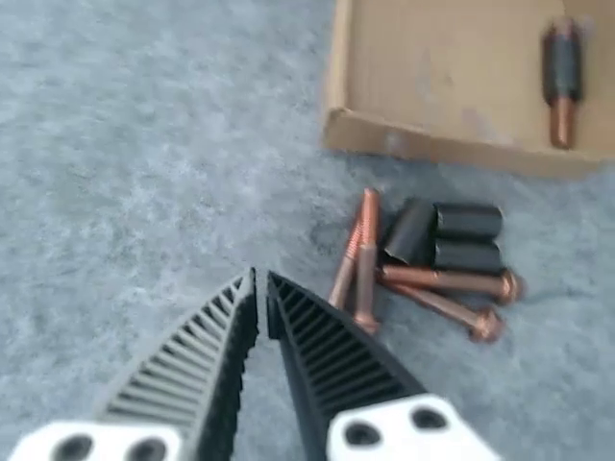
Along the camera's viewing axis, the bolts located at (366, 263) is 19.9 cm out.
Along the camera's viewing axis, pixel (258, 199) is 21.1 cm out.
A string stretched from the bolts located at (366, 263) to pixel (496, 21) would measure 16.0 cm.
